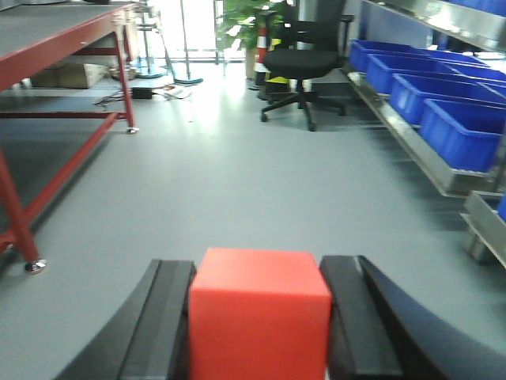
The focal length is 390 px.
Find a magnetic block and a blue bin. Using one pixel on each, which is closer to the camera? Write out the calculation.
Magnetic block: at (258, 310), depth ≈ 9.0 cm
Blue bin: at (462, 131), depth ≈ 141.6 cm
Comparison: 9.0 < 141.6
Closer to the camera: magnetic block
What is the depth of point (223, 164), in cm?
230.5
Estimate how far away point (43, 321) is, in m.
1.33
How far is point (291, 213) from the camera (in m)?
1.85
